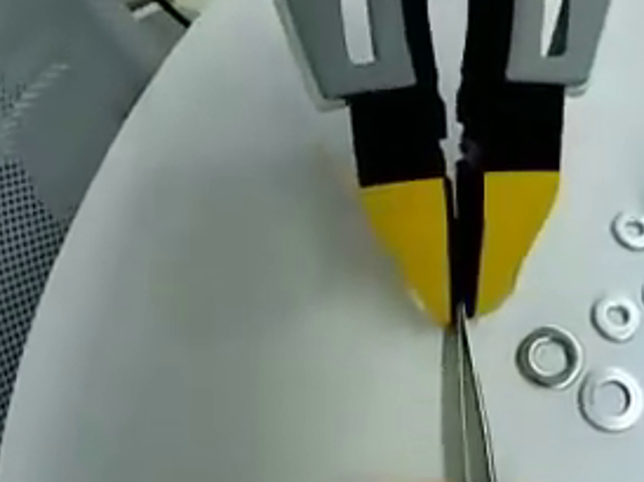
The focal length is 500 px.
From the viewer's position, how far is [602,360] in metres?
0.13

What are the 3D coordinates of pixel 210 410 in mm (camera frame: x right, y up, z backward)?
(-37, -50, -145)

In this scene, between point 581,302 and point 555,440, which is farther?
point 581,302

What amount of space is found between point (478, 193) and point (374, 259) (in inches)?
1.96

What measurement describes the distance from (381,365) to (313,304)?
3.0 centimetres

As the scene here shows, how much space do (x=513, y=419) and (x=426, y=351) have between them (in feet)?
0.11

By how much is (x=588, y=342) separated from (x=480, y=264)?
4.4 cm

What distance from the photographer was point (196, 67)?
25.1 cm

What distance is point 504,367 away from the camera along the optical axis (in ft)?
0.44

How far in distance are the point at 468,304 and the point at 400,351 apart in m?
0.03

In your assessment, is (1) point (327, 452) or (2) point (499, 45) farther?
(1) point (327, 452)

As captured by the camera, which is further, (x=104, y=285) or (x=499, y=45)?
(x=104, y=285)

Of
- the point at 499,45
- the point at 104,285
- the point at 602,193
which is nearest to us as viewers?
the point at 499,45

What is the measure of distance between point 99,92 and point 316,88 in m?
0.20

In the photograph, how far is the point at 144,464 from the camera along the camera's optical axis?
0.458ft

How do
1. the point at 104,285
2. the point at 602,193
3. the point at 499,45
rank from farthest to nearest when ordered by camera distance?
1. the point at 104,285
2. the point at 602,193
3. the point at 499,45

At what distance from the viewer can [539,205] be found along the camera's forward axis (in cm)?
11.8

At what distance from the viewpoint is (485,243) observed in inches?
4.86

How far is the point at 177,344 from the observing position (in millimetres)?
160

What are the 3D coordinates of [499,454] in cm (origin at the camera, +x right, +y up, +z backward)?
(4.5, -5.8, -11.9)

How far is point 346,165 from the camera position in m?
0.19

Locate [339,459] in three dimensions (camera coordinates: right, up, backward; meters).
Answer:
(0.002, -0.060, -0.129)

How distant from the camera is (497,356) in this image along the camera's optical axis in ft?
0.44
